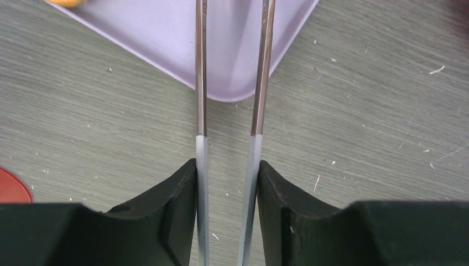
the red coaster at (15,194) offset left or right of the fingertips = left 199mm
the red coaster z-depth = 221mm
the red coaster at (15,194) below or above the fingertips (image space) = below
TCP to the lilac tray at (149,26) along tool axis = 95mm
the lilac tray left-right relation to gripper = left
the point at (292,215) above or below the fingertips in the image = below
